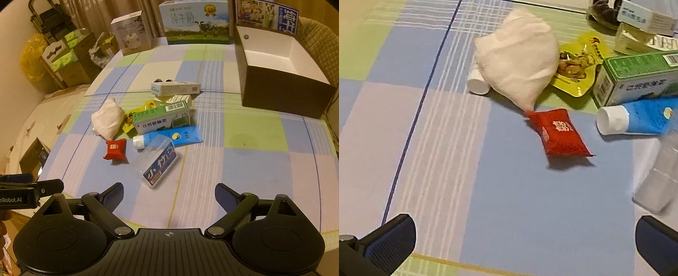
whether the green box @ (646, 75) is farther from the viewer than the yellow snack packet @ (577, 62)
no
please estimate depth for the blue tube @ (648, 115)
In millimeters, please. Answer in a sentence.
The camera's distance to the blue tube @ (648, 115) comes out to 328 millimeters.
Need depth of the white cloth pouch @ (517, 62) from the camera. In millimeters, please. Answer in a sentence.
The camera is separated from the white cloth pouch @ (517, 62) by 318 millimeters.
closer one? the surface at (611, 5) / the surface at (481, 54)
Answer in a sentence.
Comparing how far the surface at (611, 5) and the surface at (481, 54) are from the camera, the nearer is the surface at (481, 54).
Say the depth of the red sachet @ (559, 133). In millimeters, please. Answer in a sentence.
Along the camera's viewing axis, the red sachet @ (559, 133) is 296 millimeters out.
